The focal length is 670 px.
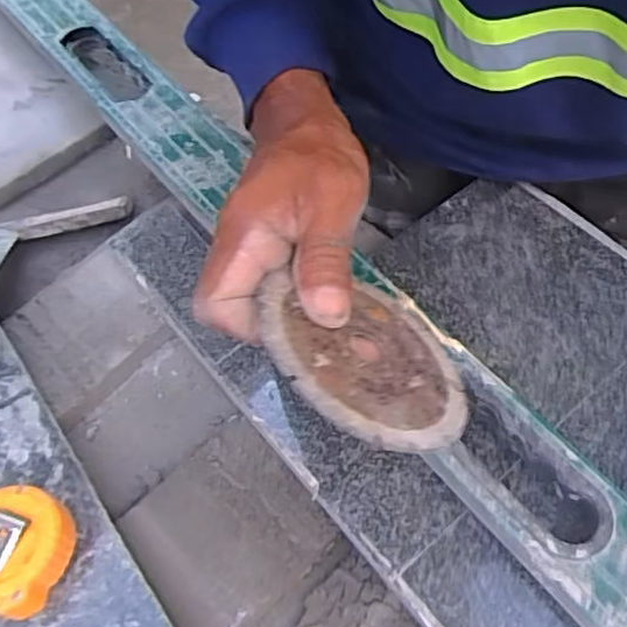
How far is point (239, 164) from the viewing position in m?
0.490

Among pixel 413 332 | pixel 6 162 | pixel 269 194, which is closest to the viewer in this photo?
pixel 269 194

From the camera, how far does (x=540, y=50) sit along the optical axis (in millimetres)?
300

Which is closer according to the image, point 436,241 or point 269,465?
point 269,465

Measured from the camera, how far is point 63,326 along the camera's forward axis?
0.484 m

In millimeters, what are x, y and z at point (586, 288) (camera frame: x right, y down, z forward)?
(177, -16, 416)

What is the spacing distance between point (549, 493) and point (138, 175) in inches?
16.54

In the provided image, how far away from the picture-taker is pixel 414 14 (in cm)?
33.4

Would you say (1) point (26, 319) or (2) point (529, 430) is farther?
(1) point (26, 319)

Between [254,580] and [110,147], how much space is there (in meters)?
0.386

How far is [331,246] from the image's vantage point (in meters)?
0.297

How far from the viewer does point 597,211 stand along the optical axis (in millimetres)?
480

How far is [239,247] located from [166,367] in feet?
0.681

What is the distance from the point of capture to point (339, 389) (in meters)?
0.269

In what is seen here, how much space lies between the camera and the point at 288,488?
1.318ft

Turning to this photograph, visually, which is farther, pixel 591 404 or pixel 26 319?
pixel 26 319

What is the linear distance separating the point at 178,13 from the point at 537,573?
2.114 meters

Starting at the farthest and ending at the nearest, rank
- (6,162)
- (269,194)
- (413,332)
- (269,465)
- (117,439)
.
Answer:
(6,162), (117,439), (269,465), (413,332), (269,194)

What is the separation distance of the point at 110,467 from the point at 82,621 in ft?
0.338

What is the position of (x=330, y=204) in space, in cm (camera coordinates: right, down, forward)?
(0.8, -4.9, 29.9)

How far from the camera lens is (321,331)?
28.8 centimetres

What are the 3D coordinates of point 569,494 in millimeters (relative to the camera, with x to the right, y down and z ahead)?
(134, 95, 339)

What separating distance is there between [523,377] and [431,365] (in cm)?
10.4
